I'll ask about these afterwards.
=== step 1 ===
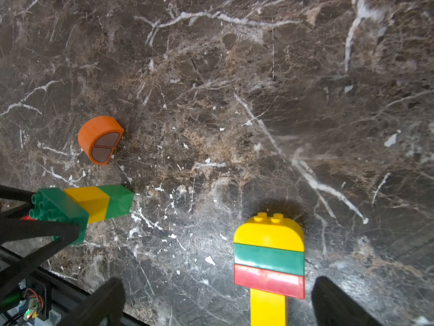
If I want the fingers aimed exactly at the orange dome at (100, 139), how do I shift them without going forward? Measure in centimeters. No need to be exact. Jog 17 centimetres left and 1 centimetre up.
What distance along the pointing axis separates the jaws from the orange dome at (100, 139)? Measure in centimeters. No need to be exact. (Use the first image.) Approximately 20 centimetres.
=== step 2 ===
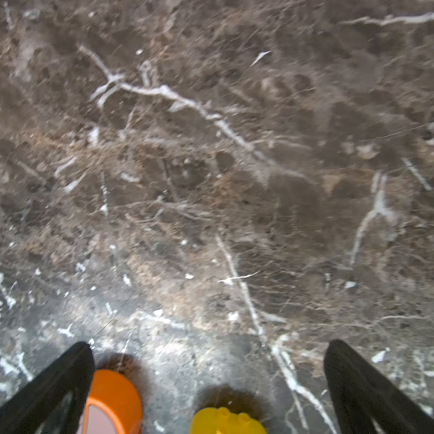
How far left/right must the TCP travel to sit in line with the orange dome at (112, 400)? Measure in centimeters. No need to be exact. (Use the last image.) Around 7 centimetres left.
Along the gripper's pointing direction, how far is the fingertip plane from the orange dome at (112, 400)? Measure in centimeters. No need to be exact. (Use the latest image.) Estimated 4 centimetres.
